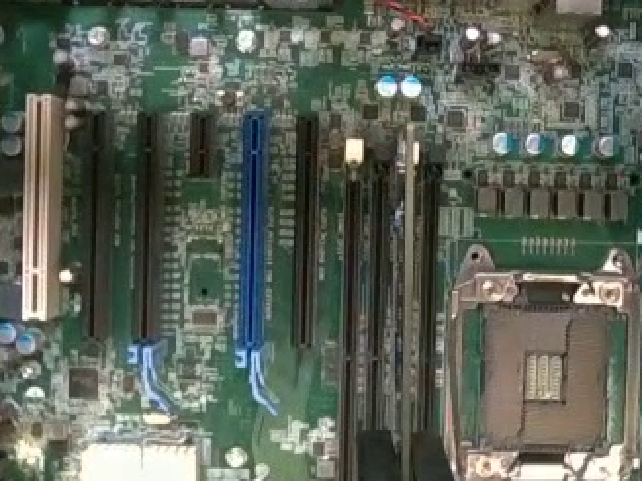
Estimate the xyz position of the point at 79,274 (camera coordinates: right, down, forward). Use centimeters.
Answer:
(-9.5, 1.3, 30.6)

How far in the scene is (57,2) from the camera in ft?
0.996

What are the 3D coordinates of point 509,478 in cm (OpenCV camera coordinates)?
(7.4, 9.3, 30.1)

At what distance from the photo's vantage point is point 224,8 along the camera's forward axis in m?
0.303

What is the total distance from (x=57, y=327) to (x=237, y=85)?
4.73 inches

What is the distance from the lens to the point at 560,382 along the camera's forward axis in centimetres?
30.4

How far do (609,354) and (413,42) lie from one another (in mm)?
146

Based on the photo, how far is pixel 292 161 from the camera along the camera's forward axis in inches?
11.97

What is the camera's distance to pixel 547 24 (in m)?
0.294

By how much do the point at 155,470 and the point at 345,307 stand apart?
0.098m

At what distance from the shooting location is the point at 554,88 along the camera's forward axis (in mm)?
300

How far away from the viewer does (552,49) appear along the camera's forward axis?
29.9cm

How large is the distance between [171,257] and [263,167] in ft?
0.171

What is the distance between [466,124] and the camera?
11.88 inches

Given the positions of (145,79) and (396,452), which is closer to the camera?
(396,452)

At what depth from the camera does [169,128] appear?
305 mm

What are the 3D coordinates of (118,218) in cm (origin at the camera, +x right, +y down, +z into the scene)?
(-8.0, -0.9, 30.8)

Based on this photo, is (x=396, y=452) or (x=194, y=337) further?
(x=194, y=337)

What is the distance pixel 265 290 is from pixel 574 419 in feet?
0.435

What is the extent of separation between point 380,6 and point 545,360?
15.4 cm
